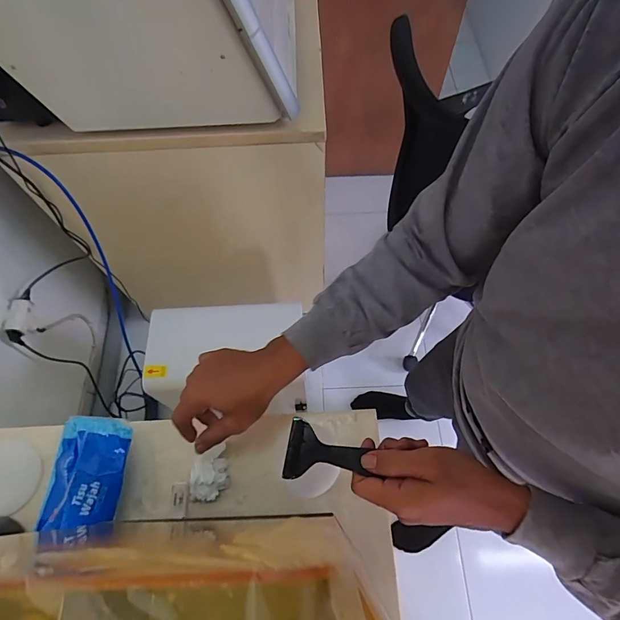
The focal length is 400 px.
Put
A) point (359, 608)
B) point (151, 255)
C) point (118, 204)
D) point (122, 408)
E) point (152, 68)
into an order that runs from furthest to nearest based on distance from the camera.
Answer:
point (122, 408)
point (151, 255)
point (118, 204)
point (152, 68)
point (359, 608)

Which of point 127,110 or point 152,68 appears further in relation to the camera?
point 127,110

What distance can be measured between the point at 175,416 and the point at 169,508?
142mm

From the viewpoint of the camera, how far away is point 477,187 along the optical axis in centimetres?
34.9

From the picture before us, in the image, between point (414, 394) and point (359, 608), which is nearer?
point (359, 608)

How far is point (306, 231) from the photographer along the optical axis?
3.953ft

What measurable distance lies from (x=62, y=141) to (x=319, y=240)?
2.296ft

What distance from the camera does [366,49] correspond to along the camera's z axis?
1.27 meters

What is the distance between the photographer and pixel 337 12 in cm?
118.7

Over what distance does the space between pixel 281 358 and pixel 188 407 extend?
119mm

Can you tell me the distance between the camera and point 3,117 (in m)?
0.76

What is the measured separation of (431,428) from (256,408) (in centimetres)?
99.0

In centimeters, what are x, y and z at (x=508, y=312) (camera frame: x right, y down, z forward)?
(18.0, 0.2, 36.0)

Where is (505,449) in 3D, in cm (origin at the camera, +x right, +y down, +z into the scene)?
(20.3, 14.5, 41.3)

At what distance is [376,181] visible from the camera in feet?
5.57

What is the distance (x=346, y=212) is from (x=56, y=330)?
45.42 inches

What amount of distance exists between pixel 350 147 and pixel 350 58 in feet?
0.90

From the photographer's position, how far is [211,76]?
0.67 m

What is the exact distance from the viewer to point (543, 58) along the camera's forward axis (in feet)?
0.85

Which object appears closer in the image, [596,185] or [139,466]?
[596,185]

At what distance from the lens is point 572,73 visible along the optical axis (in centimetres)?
24.2

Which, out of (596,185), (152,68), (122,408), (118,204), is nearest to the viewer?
(596,185)

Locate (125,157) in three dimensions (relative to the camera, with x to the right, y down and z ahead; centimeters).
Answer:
(-38.1, -31.5, 82.2)
